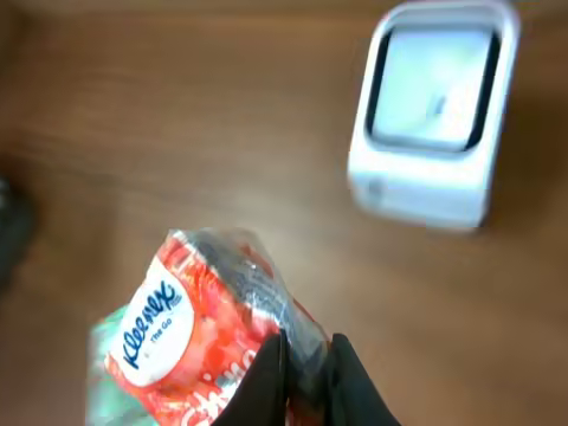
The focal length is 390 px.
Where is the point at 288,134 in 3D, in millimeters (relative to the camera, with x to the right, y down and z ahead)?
(5, -75, 365)

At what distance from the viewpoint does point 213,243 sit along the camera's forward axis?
0.362 ft

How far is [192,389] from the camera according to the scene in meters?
0.10

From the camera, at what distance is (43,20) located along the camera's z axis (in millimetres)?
729

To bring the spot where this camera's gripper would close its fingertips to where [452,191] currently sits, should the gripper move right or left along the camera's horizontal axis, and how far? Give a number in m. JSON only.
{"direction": "right", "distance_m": 0.098}

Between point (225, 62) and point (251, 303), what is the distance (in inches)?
15.71

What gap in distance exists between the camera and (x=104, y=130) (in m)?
0.52

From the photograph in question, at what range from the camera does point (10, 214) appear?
1.540ft

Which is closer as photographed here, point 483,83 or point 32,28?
point 483,83

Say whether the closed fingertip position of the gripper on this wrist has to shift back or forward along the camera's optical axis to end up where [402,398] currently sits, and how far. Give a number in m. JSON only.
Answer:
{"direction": "forward", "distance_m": 0.153}

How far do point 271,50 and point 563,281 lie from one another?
34.1cm

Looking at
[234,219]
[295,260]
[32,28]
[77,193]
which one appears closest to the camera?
[295,260]

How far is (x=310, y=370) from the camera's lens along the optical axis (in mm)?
82

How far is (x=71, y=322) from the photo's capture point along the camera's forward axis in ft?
1.40

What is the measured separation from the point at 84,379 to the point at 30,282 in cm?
16.8

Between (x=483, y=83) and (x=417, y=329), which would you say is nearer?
(x=483, y=83)

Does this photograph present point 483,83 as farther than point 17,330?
No

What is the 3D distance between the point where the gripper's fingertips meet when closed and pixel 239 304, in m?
0.02

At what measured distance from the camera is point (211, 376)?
103 millimetres

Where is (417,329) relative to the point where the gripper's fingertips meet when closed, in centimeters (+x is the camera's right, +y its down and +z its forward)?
(8.5, 4.5, 16.1)

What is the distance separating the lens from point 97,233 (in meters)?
0.45

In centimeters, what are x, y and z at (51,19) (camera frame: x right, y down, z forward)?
(-41.8, -34.9, 71.4)

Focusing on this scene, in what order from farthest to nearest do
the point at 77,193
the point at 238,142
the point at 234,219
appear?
the point at 77,193 → the point at 238,142 → the point at 234,219

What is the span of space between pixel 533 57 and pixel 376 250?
186mm

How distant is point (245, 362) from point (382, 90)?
0.656 feet

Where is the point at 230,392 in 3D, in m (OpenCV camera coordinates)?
(-0.014, 0.047, 0.101)

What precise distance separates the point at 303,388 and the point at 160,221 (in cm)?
35.7
